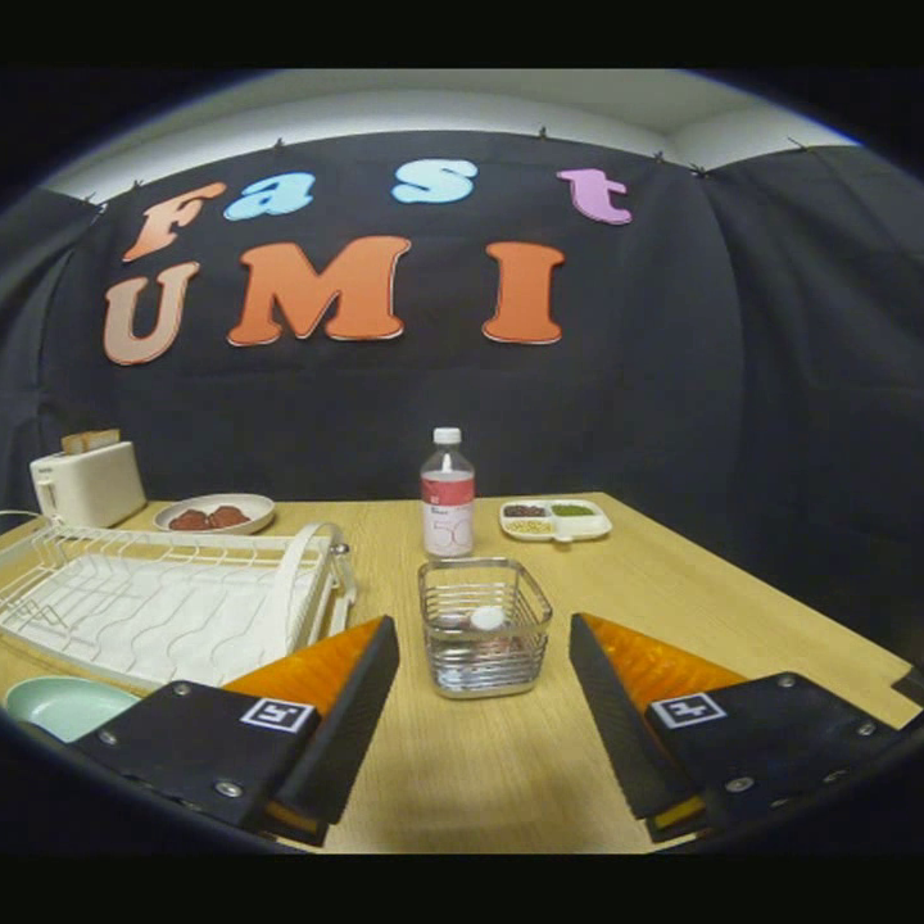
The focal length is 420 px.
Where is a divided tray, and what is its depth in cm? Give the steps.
Pixel: (555, 517)
Endpoints: (499, 521), (610, 521)
Apparent size = 610 - 499 = 111 px
Actual size ≈ 16.2 cm
Depth = focal length × actual size / apparent size = 420 × 16.2 / 111 = 61.3 cm
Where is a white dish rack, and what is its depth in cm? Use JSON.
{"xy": [145, 601], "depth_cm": 31.4}
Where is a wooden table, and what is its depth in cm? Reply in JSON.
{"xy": [729, 616], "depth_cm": 32.7}
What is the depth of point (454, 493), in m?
0.456
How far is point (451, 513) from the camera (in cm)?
46.2
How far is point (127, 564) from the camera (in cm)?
38.2
